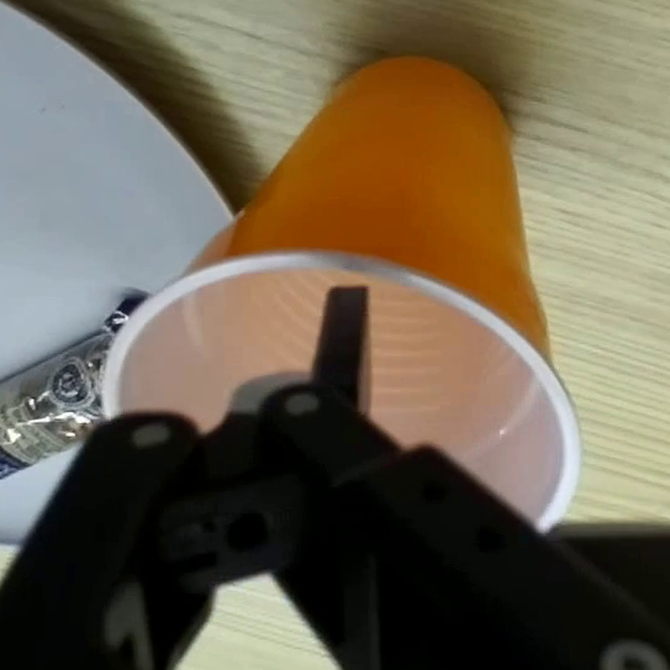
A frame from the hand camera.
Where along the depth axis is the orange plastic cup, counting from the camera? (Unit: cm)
17.6
